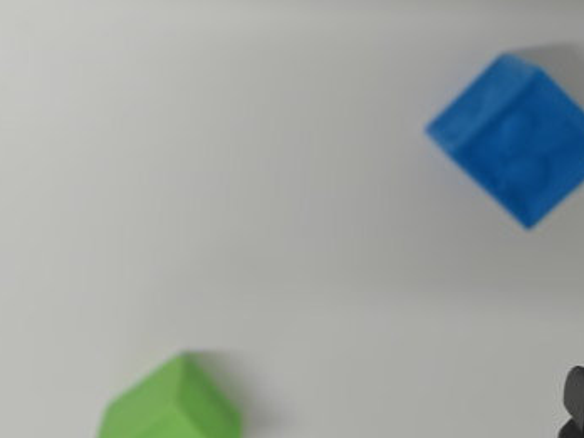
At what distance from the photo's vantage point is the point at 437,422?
0.486 meters

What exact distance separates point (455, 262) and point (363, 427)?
107 millimetres

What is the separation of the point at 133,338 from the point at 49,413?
0.066 metres

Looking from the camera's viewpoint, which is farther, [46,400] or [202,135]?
[46,400]

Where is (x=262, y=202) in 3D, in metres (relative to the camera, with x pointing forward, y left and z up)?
(0.443, 0.015, 0.009)

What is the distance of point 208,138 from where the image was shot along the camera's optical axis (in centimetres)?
43.2

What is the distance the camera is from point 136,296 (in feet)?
1.496

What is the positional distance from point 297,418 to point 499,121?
0.662ft

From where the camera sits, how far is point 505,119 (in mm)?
388

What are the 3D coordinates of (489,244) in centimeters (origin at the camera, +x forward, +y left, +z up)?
(45.6, -10.3, -1.3)

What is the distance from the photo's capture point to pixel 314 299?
1.513 ft

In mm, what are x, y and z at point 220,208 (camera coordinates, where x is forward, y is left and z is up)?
(443, 37, 5)

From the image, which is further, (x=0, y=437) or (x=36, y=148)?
(x=0, y=437)

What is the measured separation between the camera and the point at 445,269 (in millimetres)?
459

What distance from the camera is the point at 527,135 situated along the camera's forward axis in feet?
1.282

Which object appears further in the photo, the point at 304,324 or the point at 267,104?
the point at 304,324

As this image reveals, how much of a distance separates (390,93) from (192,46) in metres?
0.102

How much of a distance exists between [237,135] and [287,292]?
0.090 m

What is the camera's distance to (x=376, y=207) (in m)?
0.447

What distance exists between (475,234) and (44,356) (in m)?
0.241

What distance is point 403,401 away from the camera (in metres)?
0.481
